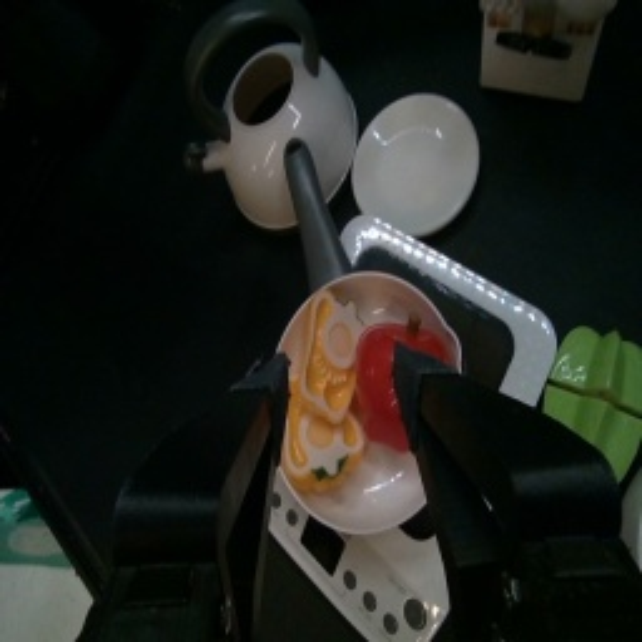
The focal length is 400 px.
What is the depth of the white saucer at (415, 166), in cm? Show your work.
Real size ≈ 9.8 cm
Edge pixels: (365, 136), (470, 189)
Size in pixels = √((470 - 365)² + (189 - 136)²) = 118 px
Depth = focal length × real size / size in pixels = 400 × 9.8 / 118 = 33.2 cm
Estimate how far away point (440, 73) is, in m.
0.346
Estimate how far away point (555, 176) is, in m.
0.285
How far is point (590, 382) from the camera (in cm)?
22.2
